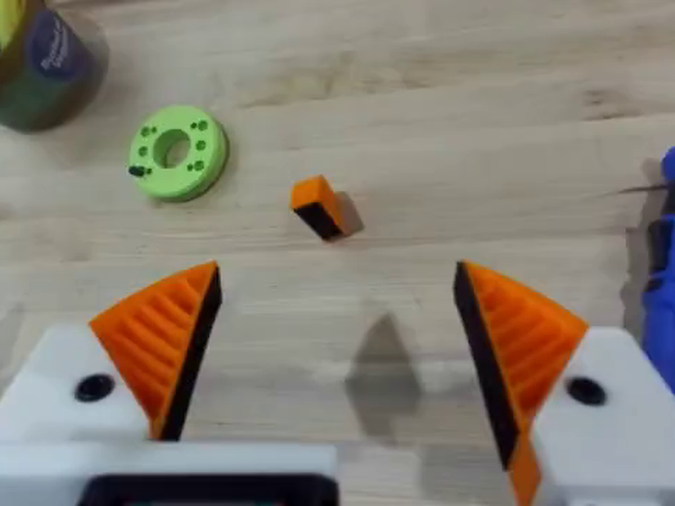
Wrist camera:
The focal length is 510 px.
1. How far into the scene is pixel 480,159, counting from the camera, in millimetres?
Roughly 407 millimetres from the viewpoint.
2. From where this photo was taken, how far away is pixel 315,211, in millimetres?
355 millimetres or so.
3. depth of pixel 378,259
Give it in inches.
Estimated at 16.0 inches.
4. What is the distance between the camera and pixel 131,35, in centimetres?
About 52.0 centimetres.
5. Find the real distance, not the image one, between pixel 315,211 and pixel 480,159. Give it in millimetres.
~145 millimetres
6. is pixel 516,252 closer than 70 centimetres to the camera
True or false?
True.
